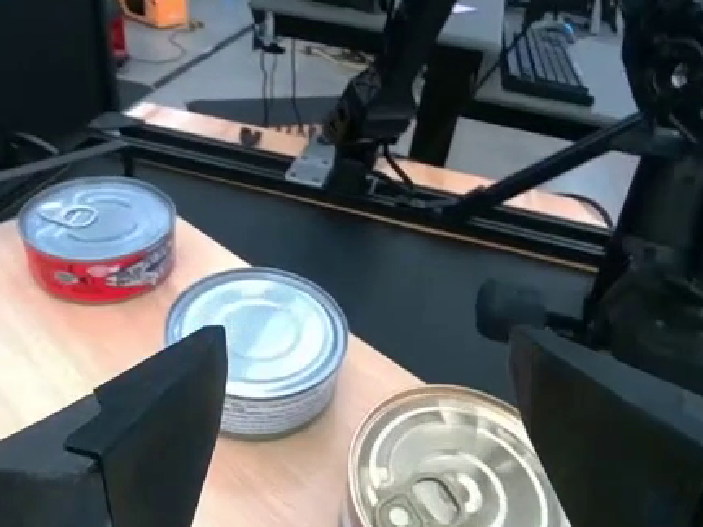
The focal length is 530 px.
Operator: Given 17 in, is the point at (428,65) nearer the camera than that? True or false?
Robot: False.
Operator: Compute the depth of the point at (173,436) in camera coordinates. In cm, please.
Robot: Approximately 7.9 cm.
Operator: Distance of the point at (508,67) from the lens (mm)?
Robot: Approximately 899 mm.
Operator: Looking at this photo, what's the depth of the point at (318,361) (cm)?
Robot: Approximately 24.0 cm.
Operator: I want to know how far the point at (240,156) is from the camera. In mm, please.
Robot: Approximately 763 mm.
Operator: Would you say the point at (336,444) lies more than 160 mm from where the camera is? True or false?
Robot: True.
